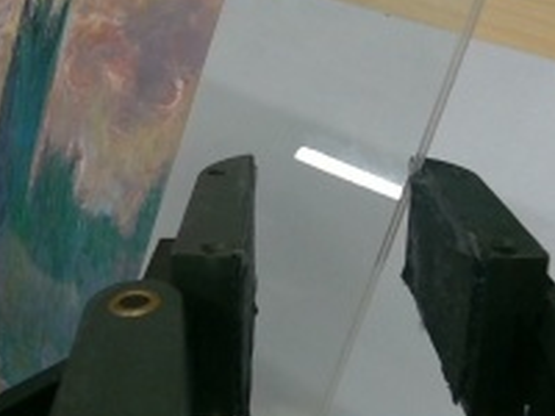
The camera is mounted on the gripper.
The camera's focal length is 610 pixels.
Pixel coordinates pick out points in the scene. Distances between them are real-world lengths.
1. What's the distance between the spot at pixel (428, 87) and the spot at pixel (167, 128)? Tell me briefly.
Best guess: 2.2 inches.
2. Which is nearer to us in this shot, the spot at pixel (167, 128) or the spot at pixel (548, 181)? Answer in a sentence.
The spot at pixel (167, 128) is closest.
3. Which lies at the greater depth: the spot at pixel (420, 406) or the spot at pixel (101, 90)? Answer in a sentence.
The spot at pixel (420, 406) is further away.
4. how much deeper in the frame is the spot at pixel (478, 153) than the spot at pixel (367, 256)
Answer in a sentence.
It's 8.3 inches farther away.
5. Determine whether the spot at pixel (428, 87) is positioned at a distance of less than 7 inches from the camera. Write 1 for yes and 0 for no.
1
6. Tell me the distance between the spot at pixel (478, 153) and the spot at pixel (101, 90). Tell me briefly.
Just about 8.8 inches.
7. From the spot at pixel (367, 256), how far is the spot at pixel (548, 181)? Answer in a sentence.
It's about 9.0 inches.
